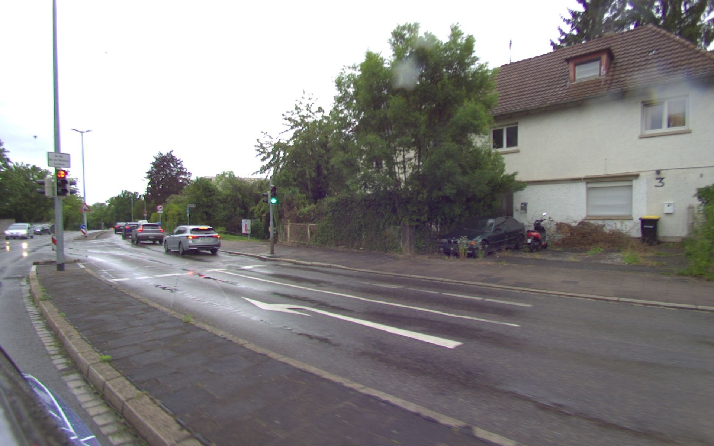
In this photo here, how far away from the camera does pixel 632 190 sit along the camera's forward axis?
1432cm

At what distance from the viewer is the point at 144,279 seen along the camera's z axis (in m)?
10.8

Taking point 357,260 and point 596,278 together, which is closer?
point 596,278

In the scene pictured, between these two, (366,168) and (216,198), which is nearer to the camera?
(366,168)

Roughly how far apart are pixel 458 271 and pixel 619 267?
13.8 ft

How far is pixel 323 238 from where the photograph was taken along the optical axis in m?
18.9

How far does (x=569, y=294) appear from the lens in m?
7.94

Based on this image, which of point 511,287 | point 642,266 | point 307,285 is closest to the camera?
point 511,287

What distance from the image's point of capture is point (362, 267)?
1245cm

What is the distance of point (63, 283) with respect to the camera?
29.9ft

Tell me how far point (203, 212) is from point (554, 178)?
35.9 metres

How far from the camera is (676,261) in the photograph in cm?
1038

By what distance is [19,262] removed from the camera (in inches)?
638

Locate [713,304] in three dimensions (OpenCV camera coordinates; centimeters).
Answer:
(640, 143, 656)

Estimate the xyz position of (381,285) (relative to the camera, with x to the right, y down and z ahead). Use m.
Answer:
(1.25, 2.58, 15.43)

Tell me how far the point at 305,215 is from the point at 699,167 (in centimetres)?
1649

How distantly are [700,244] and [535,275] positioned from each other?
5862mm

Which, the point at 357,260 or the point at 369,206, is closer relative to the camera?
the point at 357,260

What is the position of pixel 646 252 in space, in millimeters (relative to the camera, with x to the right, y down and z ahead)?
(9420, 971, 11848)

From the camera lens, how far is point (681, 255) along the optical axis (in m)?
11.0

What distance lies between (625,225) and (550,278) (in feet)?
25.4

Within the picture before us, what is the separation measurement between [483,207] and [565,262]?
211 inches

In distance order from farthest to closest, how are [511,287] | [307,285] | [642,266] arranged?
[307,285] > [642,266] > [511,287]
